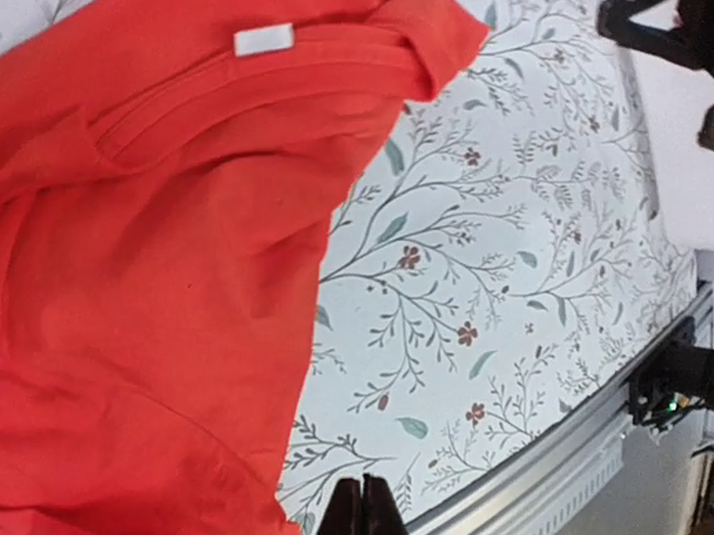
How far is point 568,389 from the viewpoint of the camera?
1.274 ft

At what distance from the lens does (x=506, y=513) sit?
0.35m

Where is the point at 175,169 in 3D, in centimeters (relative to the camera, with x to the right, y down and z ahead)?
(-8.3, -4.4, 20.1)

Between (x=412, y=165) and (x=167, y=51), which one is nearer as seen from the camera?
(x=167, y=51)

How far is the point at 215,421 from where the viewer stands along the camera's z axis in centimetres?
22.4

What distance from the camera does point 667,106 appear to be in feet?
1.28

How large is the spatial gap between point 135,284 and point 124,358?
0.122ft

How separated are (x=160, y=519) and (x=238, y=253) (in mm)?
144

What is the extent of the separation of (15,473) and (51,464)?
0.02 meters

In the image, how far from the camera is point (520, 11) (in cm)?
34.1

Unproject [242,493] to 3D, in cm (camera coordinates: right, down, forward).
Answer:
(-5.9, 11.7, 21.9)

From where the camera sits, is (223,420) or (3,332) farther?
(223,420)

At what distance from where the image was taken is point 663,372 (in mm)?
474

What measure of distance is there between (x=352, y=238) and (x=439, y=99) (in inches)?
4.54

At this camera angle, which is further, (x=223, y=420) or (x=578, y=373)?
(x=578, y=373)

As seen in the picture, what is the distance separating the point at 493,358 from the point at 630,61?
390 mm

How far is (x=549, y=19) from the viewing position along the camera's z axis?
0.36m

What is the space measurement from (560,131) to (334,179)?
25.0cm

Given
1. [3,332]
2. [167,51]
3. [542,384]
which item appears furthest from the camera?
[542,384]

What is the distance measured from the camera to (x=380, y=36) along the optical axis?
0.21 metres

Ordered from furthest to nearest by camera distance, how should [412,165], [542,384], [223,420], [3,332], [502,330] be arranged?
[542,384] → [502,330] → [412,165] → [223,420] → [3,332]

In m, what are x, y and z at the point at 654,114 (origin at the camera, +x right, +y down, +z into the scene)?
(0.314, -0.159, 0.409)

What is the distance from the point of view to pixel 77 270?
0.17 meters
